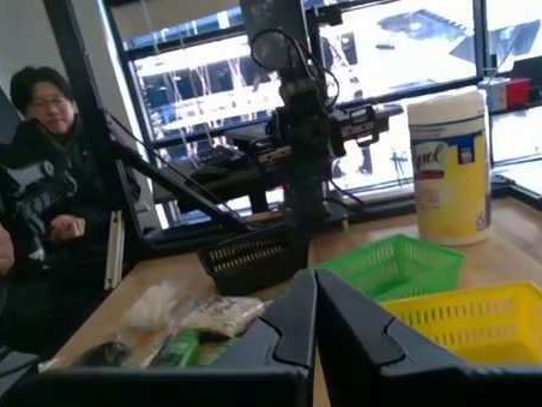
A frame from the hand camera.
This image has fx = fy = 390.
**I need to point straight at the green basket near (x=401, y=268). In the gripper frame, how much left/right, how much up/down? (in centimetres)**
Right: 14 centimetres, down: 19 centimetres

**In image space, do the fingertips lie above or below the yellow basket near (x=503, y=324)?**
Above

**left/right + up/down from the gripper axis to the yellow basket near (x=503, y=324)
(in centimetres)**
Right: 19 centimetres, down: 16 centimetres

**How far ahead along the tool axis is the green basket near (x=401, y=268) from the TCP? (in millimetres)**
Roughly 358 millimetres

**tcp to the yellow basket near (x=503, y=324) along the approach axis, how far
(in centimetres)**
Roughly 20 centimetres

